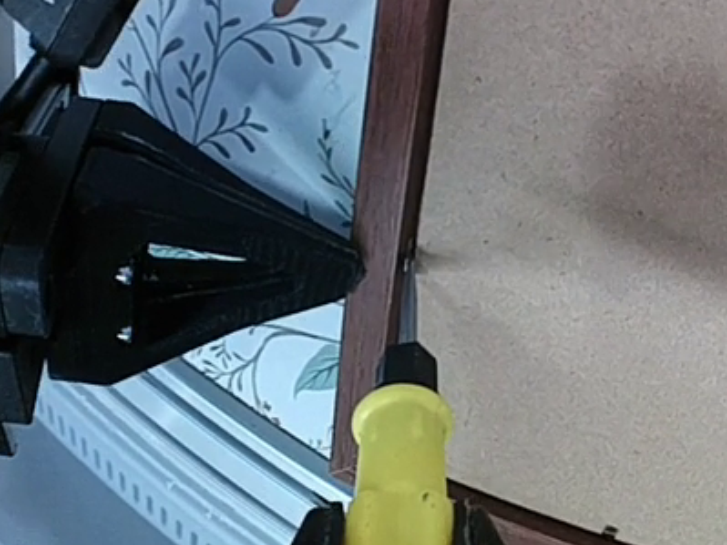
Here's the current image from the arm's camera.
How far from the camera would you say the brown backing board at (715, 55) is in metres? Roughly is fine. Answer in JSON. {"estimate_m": 0.12}
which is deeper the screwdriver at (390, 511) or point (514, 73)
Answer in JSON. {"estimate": "point (514, 73)"}
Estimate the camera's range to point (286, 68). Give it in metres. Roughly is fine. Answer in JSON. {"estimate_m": 0.18}
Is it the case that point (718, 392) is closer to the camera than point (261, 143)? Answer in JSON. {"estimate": true}
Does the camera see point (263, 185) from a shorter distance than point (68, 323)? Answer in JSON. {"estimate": false}
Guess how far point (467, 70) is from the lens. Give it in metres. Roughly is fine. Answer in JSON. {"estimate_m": 0.15}
